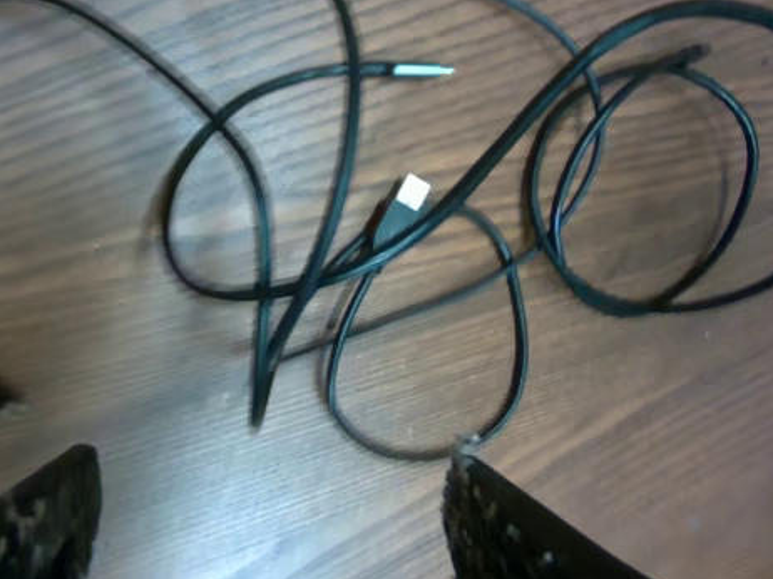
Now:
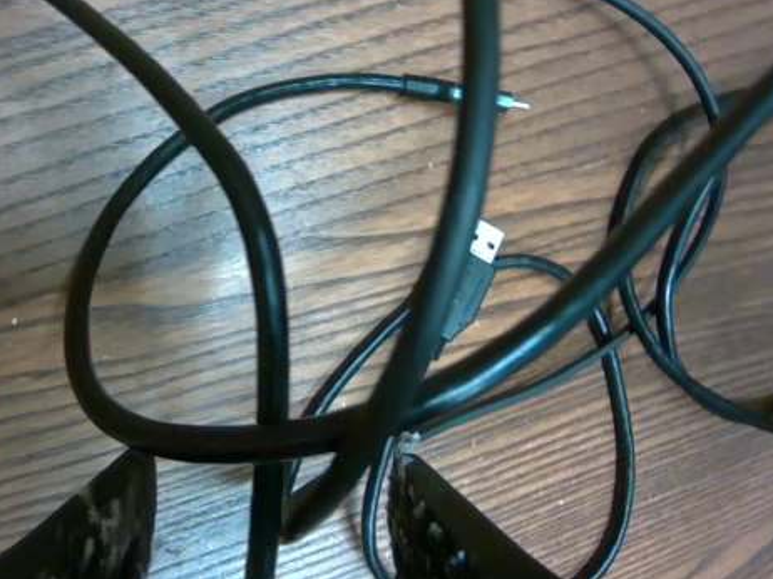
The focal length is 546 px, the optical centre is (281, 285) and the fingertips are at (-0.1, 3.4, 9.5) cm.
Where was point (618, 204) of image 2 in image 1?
[529, 163]
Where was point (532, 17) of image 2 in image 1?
[461, 21]
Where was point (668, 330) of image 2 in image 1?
[558, 251]
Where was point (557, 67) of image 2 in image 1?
[480, 60]
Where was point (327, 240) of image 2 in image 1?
[306, 190]
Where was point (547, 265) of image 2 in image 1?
[468, 208]
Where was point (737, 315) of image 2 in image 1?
[619, 245]
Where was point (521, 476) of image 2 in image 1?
[443, 357]
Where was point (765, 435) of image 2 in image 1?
[637, 336]
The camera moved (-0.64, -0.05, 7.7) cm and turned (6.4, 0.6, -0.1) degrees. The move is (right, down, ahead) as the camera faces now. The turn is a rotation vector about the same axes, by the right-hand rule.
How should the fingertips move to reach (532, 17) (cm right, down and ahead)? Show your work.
Match in image 1: (461, 21)
Lens distortion: small
With the camera's turn undone = (461, 21) rotated by (-6.4, -0.6, 0.1) degrees = (447, 94)
Shift in x = 447 − 532 = -85 px
Pixels from centre = 447 − 281 = 166 px
Depth = (focal length × move right − pixels from centre × move ahead) ÷ shift = (546 × (-0.64) − 166 × 7.7) ÷ (-85) = (-349.44 − 1278.2) ÷ (-85) = -1627.64 ÷ (-85) = 19.1 cm
Right of the camera ≈ 9.0 cm
Down from the camera ≈ -9.6 cm
Offset = (right, down, depth) − fingertips = (9.0, -9.6, 19.1) − (-0.1, 3.4, 9.5) = (9.1, -13.0, 9.6) cm
Between the fingers? no
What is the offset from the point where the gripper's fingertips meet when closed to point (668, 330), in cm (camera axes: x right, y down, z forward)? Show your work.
Match in image 1: (558, 251)
Lens distortion: small
With the camera's turn undone = (558, 251) rotated by (-6.4, -0.6, 0.1) degrees = (551, 313)
Shift in x = 551 − 668 = -117 px
Pixels from centre = 551 − 281 = 270 px
Depth = (focal length × move right − pixels from centre × move ahead) ÷ shift = (546 × (-0.64) − 270 × 7.7) ÷ (-117) = (-349.44 − 2079) ÷ (-117) = -2428.44 ÷ (-117) = 20.8 cm
Right of the camera ≈ 15.0 cm
Down from the camera ≈ 1.7 cm
Offset = (right, down, depth) − fingertips = (15.0, 1.7, 20.8) − (-0.1, 3.4, 9.5) = (15.1, -1.7, 11.3) cm
Between the fingers? no
